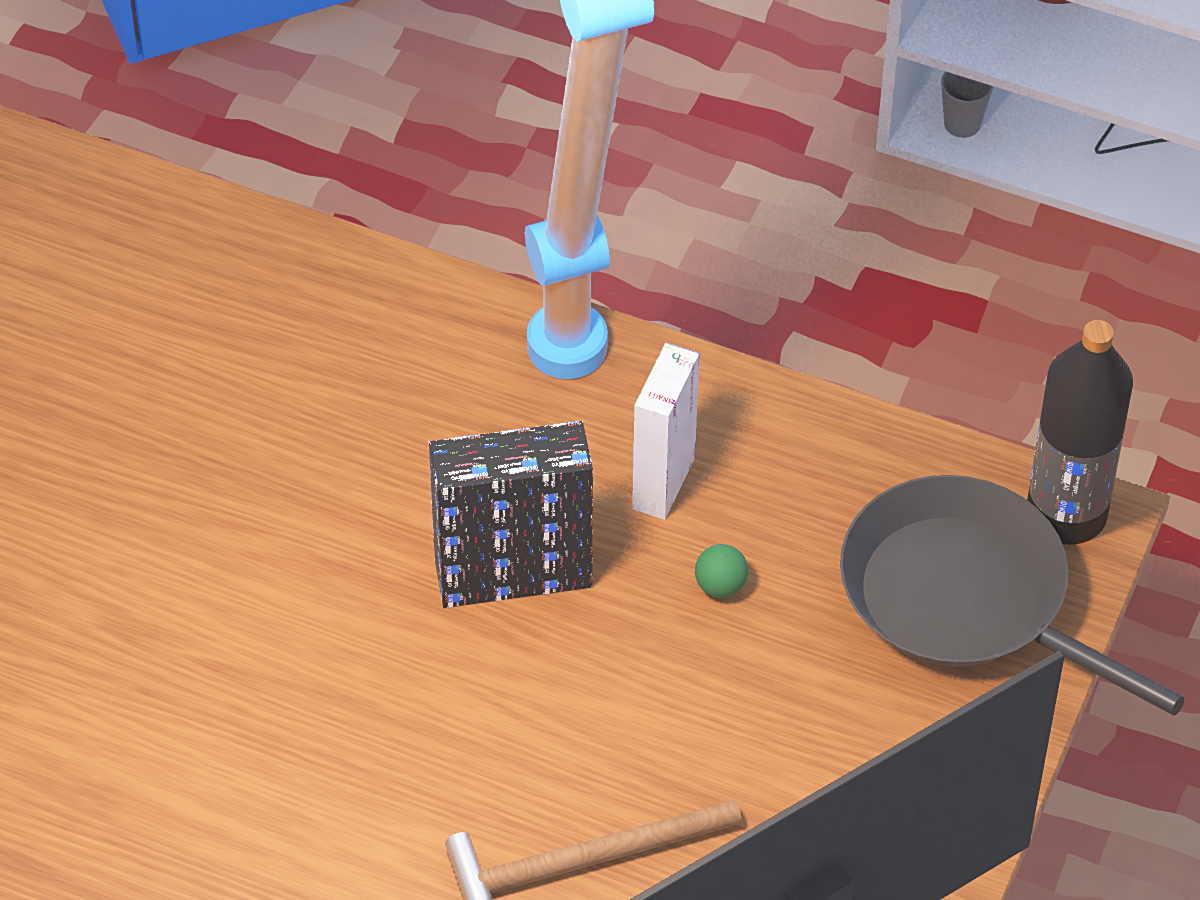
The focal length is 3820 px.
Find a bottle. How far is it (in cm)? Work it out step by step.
Position in the image: (1081, 435)
Opposite edges: (1039, 425), (1122, 438)
Span in pixels = sqrt((1122 - 1039)**2 + (438 - 425)**2) = 84 px
Actual span ~ 8.7 cm
Distance = focal length * actual span / span in pixels = 3820 * 8.7 / 84 = 395.6 cm
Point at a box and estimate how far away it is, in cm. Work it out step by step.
Position in the image: (512, 513)
Opposite edges: (433, 525), (592, 503)
Span in pixels = sqrt((592 - 433)**2 + (525 - 503)**2) = 161 px
Actual span ~ 16.5 cm
Distance = focal length * actual span / span in pixels = 3820 * 16.5 / 161 = 391.5 cm
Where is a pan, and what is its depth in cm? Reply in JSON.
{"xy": [968, 578], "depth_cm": 404.8}
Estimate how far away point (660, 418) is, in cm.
395.7
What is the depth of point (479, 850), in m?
3.850
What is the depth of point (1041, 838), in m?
4.574
